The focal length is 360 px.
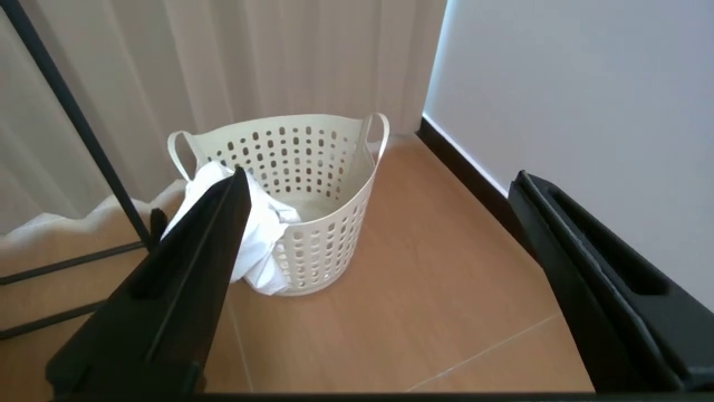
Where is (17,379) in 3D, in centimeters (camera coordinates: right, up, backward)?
(-70.5, -37.9, -75.5)

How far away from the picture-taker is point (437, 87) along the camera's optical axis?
129.2 cm

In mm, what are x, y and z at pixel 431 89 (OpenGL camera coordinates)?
(289, 403, -1332)

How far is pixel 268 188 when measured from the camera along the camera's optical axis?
3.444ft

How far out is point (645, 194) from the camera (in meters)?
0.77

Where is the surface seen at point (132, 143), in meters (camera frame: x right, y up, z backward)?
(-0.598, 0.151, -0.976)

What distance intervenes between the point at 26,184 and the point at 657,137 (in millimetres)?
1474

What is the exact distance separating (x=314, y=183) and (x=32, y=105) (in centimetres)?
70.4

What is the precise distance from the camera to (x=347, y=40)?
1.07 m

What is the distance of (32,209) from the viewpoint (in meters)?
1.00

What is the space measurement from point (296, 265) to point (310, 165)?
352 millimetres

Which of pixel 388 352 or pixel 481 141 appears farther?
pixel 481 141

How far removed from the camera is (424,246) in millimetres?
1067

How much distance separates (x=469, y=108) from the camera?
117.8 centimetres

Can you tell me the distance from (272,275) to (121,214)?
2.154 ft

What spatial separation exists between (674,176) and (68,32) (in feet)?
4.19

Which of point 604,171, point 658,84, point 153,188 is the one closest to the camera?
point 658,84

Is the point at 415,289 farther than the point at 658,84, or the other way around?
the point at 415,289

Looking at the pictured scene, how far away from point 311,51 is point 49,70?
637mm

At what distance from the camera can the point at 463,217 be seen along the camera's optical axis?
1.16 metres

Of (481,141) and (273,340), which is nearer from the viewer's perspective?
(273,340)

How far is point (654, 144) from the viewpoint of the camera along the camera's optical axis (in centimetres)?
72.8

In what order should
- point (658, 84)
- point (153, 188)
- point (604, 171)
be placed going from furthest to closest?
1. point (153, 188)
2. point (604, 171)
3. point (658, 84)
